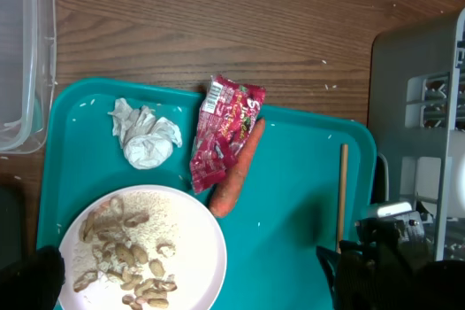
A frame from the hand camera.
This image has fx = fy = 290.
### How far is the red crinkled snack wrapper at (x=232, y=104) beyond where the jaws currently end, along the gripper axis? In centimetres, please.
That'd be 24.1cm.

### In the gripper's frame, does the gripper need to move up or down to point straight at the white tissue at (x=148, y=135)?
It's down in the gripper's frame.

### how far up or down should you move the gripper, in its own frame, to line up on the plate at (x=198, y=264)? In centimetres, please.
Shift 19.0cm down.

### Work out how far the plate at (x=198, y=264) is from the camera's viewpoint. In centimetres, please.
Approximately 34.3cm.

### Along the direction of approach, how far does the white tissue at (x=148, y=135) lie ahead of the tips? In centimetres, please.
About 20.8cm.

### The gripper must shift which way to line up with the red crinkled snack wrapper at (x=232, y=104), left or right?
That's right.

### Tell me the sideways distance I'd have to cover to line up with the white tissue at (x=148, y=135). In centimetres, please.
5.4cm to the left, roughly.

